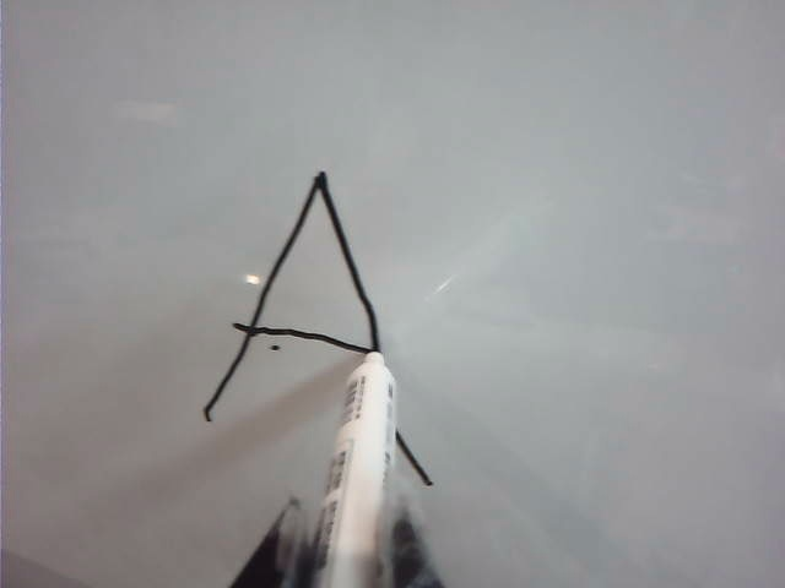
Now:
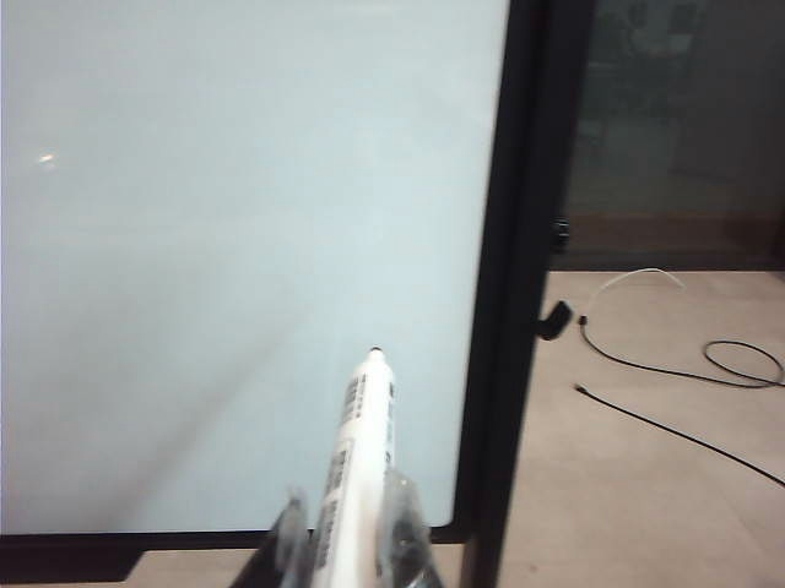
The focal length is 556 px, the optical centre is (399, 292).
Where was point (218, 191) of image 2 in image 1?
out of view
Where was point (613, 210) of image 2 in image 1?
out of view
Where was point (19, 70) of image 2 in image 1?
out of view
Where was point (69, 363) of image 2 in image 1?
out of view
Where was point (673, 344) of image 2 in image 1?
out of view
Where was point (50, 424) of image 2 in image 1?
out of view
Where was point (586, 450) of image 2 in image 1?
out of view
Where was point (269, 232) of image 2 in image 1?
out of view
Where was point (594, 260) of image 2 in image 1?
out of view
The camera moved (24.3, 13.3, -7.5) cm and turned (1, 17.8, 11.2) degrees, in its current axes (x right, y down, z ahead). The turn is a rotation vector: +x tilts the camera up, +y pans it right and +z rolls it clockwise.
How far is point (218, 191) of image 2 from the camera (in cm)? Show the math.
Match in image 1: out of view, so can't triangulate
Depth ≈ 28.6 cm
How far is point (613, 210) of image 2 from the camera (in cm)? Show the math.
Match in image 1: out of view, so can't triangulate
Depth ≈ 239.9 cm
